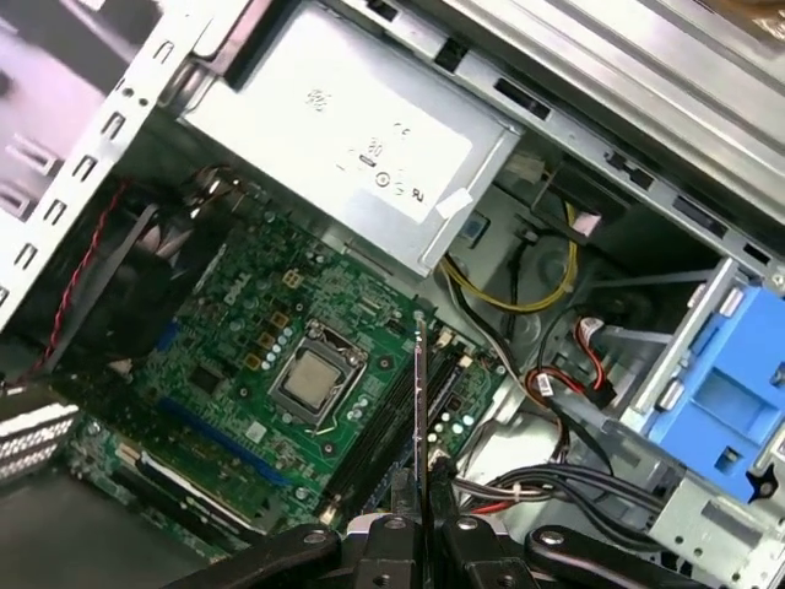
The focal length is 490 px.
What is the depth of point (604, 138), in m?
0.21
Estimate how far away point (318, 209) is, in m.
0.22
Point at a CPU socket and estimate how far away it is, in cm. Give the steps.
Location: (325, 367)
Edges: (295, 415), (342, 337)
Apparent size = sqrt((342 - 295)^2 + (415 - 337)^2) = 91 px
True size ≈ 6.6 cm
Distance = focal length * true size / apparent size = 490 * 6.6 / 91 = 35.5 cm
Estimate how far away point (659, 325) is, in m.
0.25
